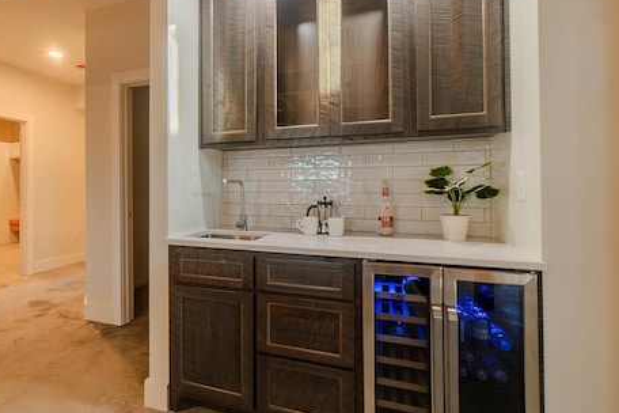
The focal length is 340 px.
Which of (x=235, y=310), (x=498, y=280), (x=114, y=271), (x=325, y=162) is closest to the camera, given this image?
(x=498, y=280)

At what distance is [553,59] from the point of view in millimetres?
1467

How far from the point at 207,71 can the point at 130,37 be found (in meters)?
1.46

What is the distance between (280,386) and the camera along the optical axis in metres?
1.76

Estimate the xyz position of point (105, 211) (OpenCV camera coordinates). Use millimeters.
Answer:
(-1999, 46, 3046)

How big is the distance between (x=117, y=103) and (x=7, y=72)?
8.85ft

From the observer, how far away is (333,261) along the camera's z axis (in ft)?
5.45

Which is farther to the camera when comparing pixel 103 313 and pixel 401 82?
pixel 103 313

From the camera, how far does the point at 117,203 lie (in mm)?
3007

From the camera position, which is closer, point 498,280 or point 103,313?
point 498,280

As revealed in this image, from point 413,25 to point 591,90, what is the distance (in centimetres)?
85

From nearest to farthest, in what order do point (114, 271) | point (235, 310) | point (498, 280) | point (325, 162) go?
point (498, 280), point (235, 310), point (325, 162), point (114, 271)

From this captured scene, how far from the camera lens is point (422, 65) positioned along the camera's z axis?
1.86 metres

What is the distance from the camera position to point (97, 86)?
300cm

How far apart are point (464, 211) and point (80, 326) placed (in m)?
3.29

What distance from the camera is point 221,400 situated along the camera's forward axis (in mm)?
1836

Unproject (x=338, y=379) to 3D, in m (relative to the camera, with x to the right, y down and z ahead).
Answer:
(0.12, 0.81, 1.68)

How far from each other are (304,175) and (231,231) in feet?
2.10

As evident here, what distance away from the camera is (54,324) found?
293cm

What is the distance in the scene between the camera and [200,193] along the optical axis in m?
2.22

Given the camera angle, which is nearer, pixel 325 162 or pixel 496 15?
pixel 496 15

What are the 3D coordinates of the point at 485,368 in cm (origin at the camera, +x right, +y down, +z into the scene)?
(72, 67, 158)

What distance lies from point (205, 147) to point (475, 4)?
5.64 feet
